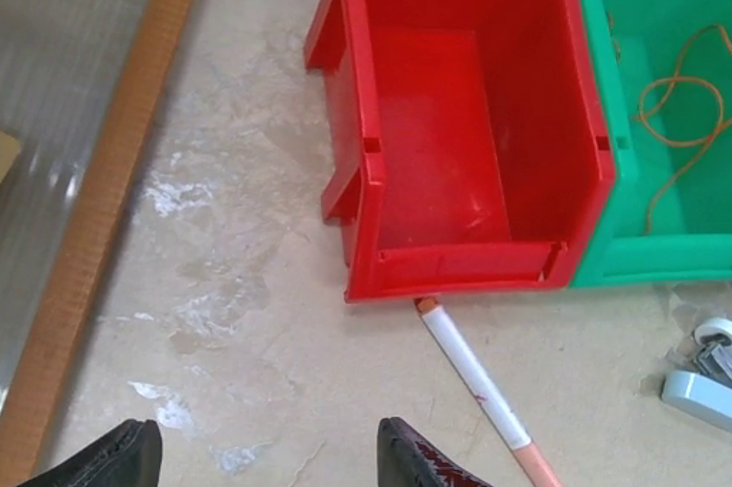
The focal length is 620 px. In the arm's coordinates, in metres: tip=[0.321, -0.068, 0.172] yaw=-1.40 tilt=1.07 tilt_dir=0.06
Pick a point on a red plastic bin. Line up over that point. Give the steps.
Red plastic bin: pixel (464, 194)
Spot straight below the gripper: (213, 453)
Offset right in the image ≈ 0.136 m
Offset up in the image ≈ 0.146 m
Image right, in the arm's axes = (cos(yaw), sin(yaw)) = (cos(-1.40), sin(-1.40)) = (0.170, -0.985)
Image up, in the arm's axes = (-sin(yaw), cos(yaw)) = (0.985, 0.170)
Move = offset right · image right + offset up · image up = 0.136 · (0.170, -0.985) + 0.146 · (0.985, 0.170) = (0.167, -0.109) m
Goal = tip + move = (0.321, -0.068) + (0.167, -0.109) = (0.488, -0.177) m
Length of the move = √(0.167² + (-0.109)²) = 0.199 m
Lined up already (within 0.02 m)? 0.199 ≥ 0.02, so no
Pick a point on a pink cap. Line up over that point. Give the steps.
Pink cap: pixel (527, 454)
Spot straight below the gripper: (213, 453)
Offset right in the image ≈ 0.163 m
Offset up in the image ≈ 0.000 m
Image right, in the arm's axes = (cos(yaw), sin(yaw)) = (cos(-1.40), sin(-1.40)) = (0.170, -0.985)
Image up, in the arm's axes = (-sin(yaw), cos(yaw)) = (0.985, 0.170)
Move = offset right · image right + offset up · image up = 0.163 · (0.170, -0.985) + 0.000 · (0.985, 0.170) = (0.028, -0.161) m
Goal = tip + move = (0.321, -0.068) + (0.028, -0.161) = (0.349, -0.229) m
Length of the move = √(0.028² + (-0.161)²) = 0.163 m
Lined up already (within 0.02 m)? 0.163 ≥ 0.02, so no
